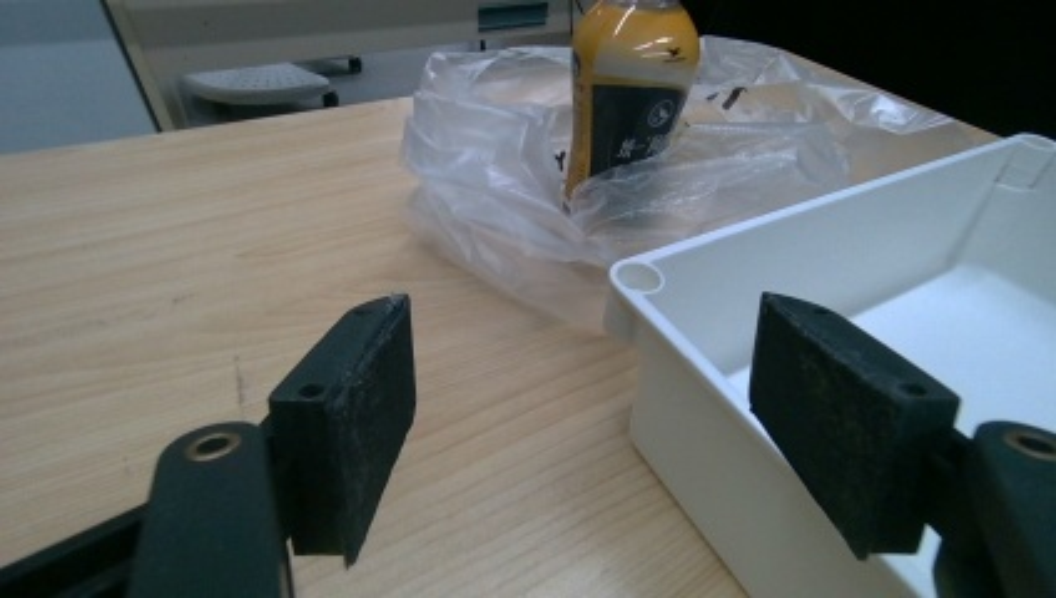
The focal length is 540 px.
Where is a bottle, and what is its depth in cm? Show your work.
Position in the image: (628, 85)
Endpoints: (574, 96), (683, 103)
Span in pixels = sqrt((683 - 574)^2 + (103 - 96)^2) = 109 px
True span: about 5.0 cm
Distance = focal length * true span / span in pixels = 540 * 5.0 / 109 = 24.8 cm
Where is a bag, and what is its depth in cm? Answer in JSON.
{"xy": [499, 175], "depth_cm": 22.5}
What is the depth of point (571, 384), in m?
0.25
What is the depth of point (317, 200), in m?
0.35
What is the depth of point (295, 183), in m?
0.37
